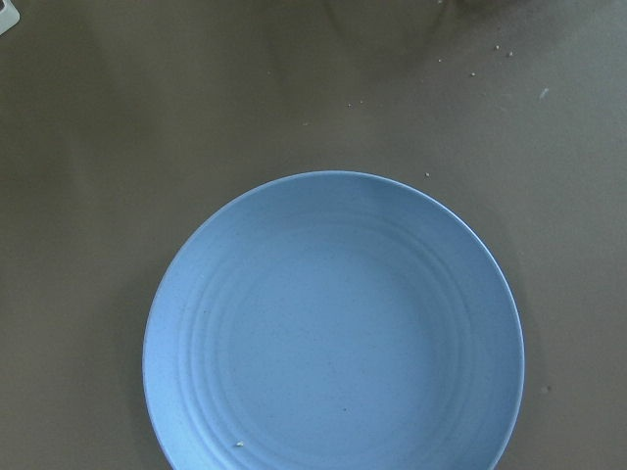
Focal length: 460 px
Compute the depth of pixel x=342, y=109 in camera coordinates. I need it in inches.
Maybe 12.0 in.
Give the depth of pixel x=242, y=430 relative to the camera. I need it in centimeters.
Depth: 28.5 cm.
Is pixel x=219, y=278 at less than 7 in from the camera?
No
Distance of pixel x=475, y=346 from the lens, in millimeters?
I'd estimate 287 mm.
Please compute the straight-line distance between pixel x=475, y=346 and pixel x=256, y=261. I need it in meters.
About 0.149 m, straight-line.
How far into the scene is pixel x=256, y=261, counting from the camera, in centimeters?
Depth: 29.3 cm.
